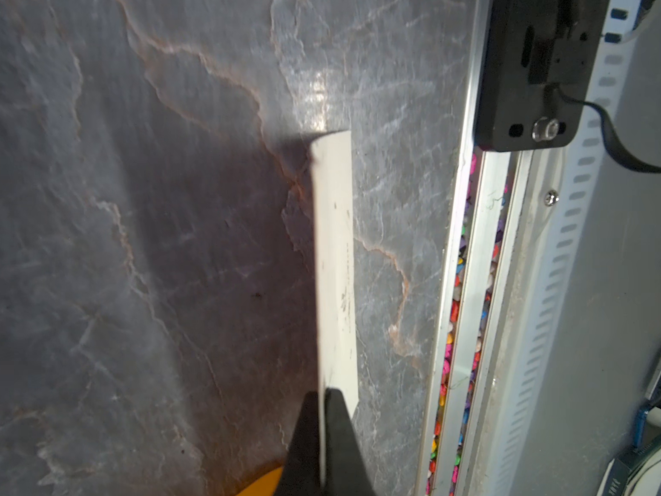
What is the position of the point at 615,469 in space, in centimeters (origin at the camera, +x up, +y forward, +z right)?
(-30.2, 43.9, 41.3)

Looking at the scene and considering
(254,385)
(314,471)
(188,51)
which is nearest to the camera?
(314,471)

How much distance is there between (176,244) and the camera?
0.104m

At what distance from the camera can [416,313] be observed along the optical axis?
17.2 cm

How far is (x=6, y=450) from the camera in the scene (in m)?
0.102

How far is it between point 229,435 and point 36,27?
16.2 cm

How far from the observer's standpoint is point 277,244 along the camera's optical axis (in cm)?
12.1

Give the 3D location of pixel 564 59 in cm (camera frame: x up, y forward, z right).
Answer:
(8.5, 14.3, 11.3)

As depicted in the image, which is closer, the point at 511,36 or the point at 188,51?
the point at 188,51

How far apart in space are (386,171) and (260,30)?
0.071 meters

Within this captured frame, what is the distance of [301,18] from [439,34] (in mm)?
61

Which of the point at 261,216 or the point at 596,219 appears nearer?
the point at 261,216

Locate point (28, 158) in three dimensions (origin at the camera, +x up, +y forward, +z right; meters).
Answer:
(0.025, 0.080, -0.089)

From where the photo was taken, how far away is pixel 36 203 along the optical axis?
3.31 inches

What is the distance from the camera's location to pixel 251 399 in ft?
0.462

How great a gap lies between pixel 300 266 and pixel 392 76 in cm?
8.4

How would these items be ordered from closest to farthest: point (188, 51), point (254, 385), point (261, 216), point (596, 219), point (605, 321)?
1. point (188, 51)
2. point (261, 216)
3. point (254, 385)
4. point (596, 219)
5. point (605, 321)

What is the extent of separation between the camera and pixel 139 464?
12.7 centimetres

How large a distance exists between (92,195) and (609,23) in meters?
0.267

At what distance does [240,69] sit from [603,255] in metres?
0.301

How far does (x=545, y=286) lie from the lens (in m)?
0.225

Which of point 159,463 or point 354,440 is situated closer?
point 354,440

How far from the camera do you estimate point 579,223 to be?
0.216 m
